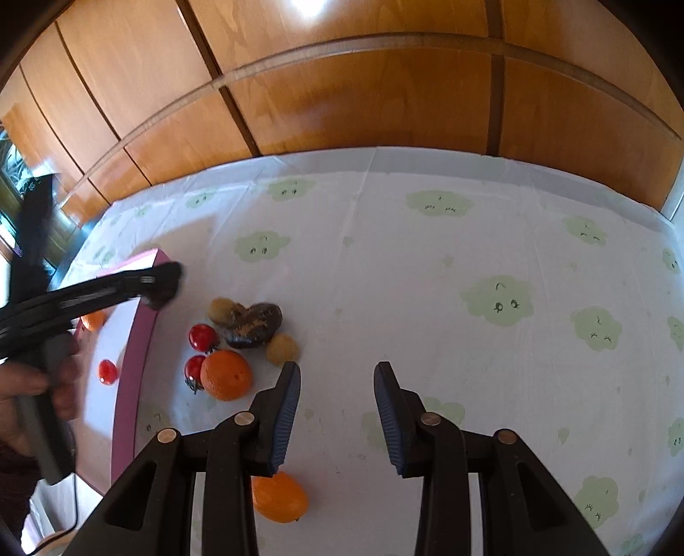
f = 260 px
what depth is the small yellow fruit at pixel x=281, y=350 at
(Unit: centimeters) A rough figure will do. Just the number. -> 18
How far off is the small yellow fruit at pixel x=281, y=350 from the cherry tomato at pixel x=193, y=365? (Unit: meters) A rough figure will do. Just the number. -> 0.08
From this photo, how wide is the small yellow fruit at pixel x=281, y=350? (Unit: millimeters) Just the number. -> 23
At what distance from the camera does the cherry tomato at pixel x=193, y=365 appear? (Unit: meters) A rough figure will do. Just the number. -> 0.19
